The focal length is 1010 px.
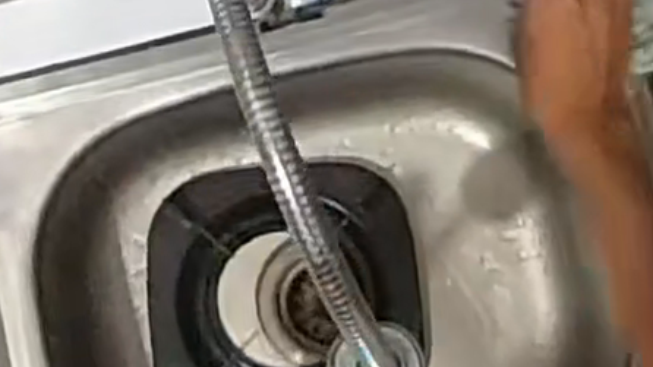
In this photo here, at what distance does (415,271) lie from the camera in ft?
2.672

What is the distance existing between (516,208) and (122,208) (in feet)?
1.044

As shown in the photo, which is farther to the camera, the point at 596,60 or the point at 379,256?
the point at 379,256

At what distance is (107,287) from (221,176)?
0.421ft

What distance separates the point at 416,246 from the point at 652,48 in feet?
0.813

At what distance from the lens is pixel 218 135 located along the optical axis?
0.819m

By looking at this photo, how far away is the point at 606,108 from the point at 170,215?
35.6 cm

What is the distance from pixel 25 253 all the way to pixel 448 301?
33.7cm

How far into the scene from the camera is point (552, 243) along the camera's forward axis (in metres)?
0.801

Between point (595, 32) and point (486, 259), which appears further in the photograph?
point (486, 259)

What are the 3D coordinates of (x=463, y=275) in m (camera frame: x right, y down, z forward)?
(0.110, 0.074, 0.822)

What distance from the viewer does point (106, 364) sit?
776 millimetres

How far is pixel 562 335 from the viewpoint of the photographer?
2.604 ft

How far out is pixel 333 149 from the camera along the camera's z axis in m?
0.836

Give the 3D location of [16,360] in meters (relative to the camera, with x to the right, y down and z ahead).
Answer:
(-0.212, 0.121, 0.680)

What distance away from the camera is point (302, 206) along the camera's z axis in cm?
36.4

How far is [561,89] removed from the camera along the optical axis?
649mm

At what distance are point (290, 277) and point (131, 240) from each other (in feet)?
0.438

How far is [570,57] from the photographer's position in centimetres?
65.4

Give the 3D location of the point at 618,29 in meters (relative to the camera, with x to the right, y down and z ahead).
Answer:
(0.186, -0.098, 0.653)

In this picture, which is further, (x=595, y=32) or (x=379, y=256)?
(x=379, y=256)
